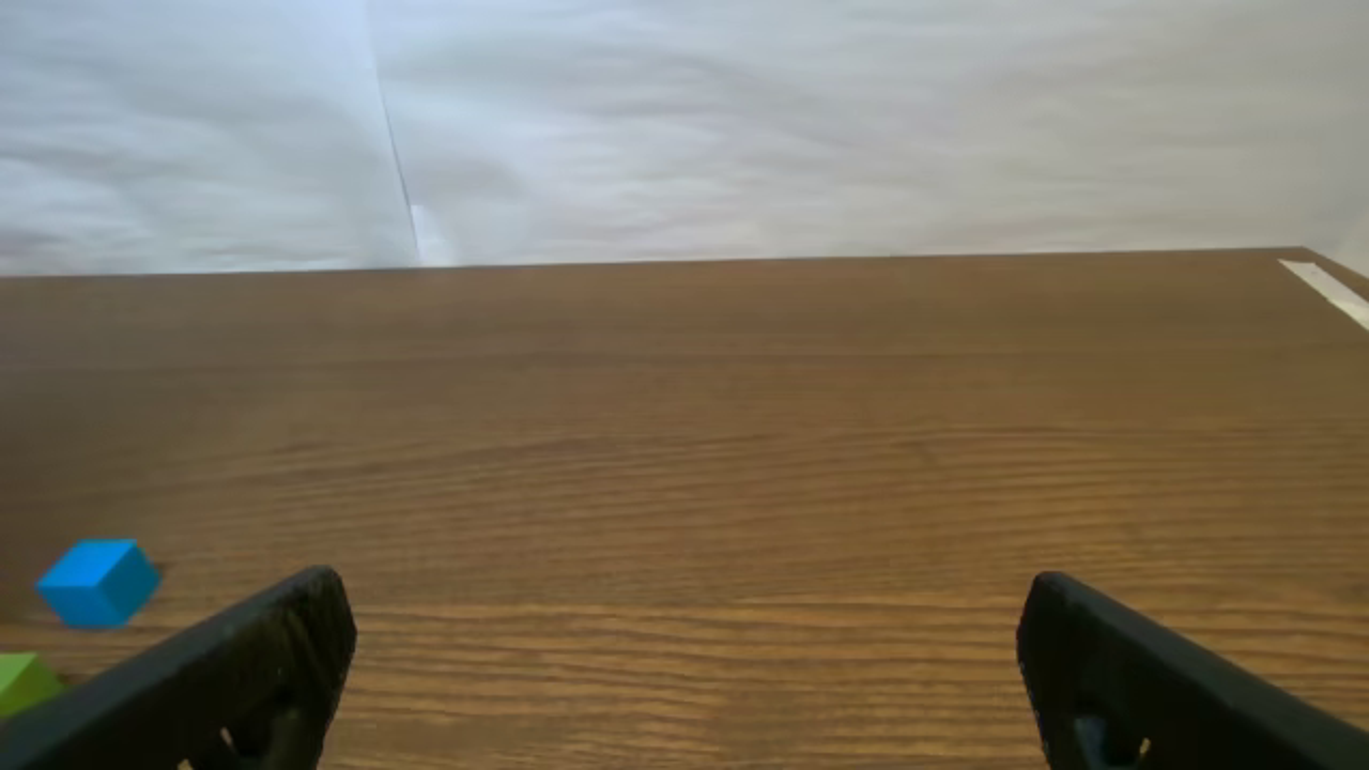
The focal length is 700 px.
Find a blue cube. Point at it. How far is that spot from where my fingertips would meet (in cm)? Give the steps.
Where the fingertips would meet: pixel (683, 607), depth ≈ 9.9 cm
Blue cube: pixel (97, 587), depth ≈ 29.6 cm
Ahead = object depth - fingertip depth = 29.6 - 9.9 = 19.7 cm
Right of the fingertips ≈ -24.9 cm
Down from the fingertips ≈ 5.2 cm
Total distance = √(ahead² + right² + down²) = √(19.7² + (-24.9)² + 5.2²) = 32.2 cm
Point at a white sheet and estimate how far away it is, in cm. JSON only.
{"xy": [197, 157], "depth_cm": 57.6}
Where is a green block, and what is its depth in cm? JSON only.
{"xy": [35, 674], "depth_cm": 26.2}
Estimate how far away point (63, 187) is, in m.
0.59
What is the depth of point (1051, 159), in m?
0.58
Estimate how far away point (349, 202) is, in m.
0.60
